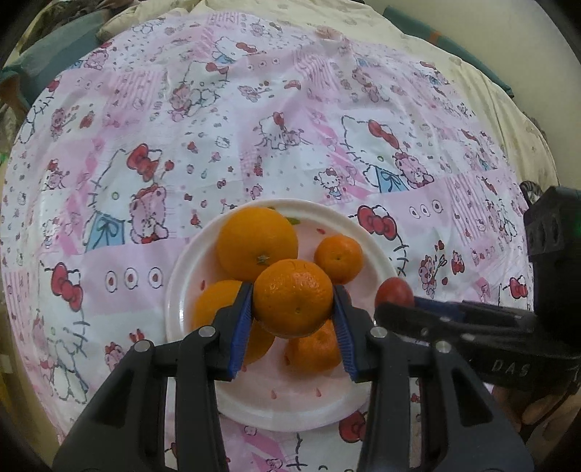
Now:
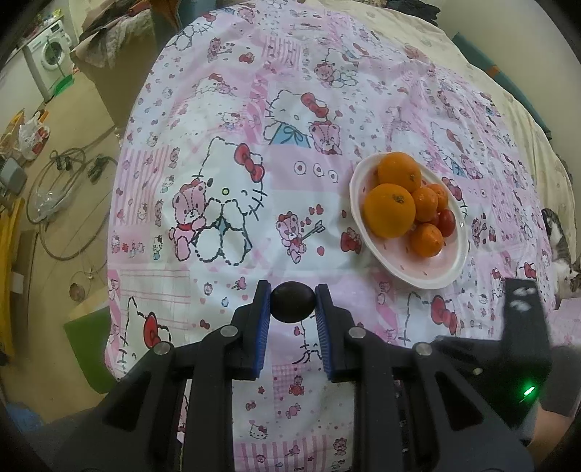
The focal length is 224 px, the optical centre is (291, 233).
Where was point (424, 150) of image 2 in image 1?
[325, 170]
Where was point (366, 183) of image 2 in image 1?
[205, 273]
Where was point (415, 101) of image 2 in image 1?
[318, 93]
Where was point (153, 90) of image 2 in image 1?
[10, 201]
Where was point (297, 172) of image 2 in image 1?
[108, 288]
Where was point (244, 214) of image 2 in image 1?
[72, 354]
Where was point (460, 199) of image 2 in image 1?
[394, 236]
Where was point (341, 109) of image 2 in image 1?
[174, 156]
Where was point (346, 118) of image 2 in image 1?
[180, 168]
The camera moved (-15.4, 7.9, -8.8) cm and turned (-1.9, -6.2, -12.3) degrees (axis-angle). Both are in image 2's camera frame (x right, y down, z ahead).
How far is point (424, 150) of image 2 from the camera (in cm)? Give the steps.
Match in image 1: (325, 170)
Lens distortion: too large to triangulate
Depth by eye ≈ 32.5 cm
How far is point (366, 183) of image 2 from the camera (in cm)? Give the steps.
Match in image 1: (205, 273)
Lens distortion: too large to triangulate
Depth by eye ≈ 27.2 cm
